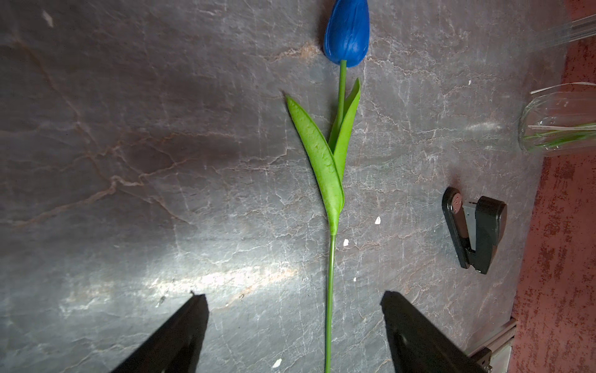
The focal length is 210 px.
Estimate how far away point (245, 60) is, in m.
0.139
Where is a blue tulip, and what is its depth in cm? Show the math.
Location: (348, 26)
Opposite edges: (325, 31), (369, 34)
Size in pixels = √((369 - 325)² + (34 - 31)²) = 44 px
Physical size ≈ 3.2 cm
Distance = focal length · physical size / size in pixels = 210 · 3.2 / 44 = 15.3 cm
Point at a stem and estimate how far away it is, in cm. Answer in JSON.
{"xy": [332, 245], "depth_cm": 19.2}
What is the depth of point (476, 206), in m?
0.266
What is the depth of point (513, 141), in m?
0.408
